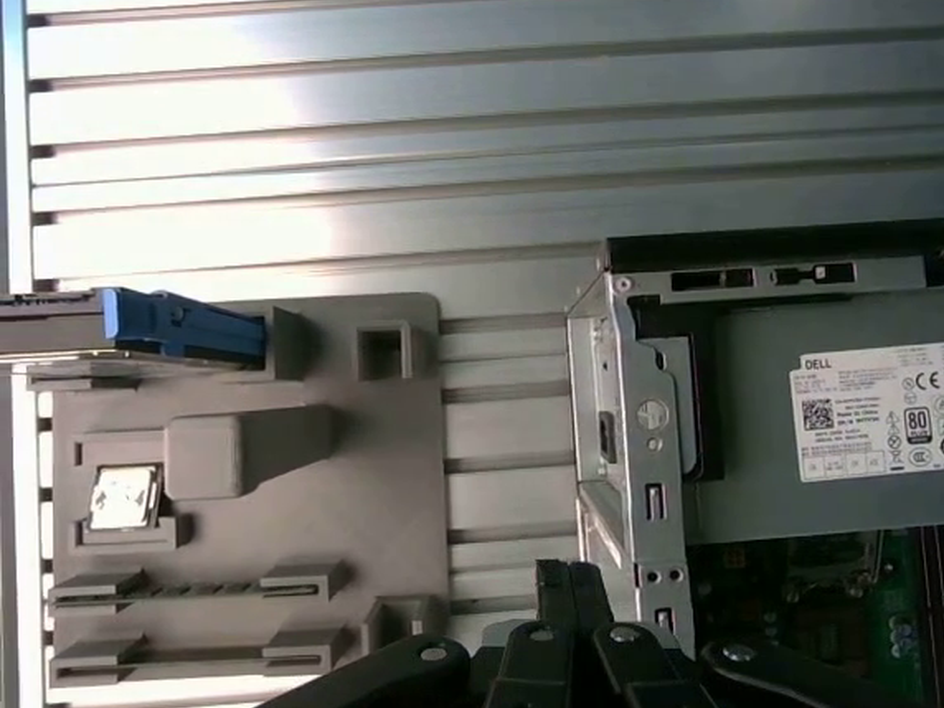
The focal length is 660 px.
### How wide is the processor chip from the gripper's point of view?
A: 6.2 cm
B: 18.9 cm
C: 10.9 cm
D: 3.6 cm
D

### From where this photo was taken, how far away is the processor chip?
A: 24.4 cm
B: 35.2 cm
B

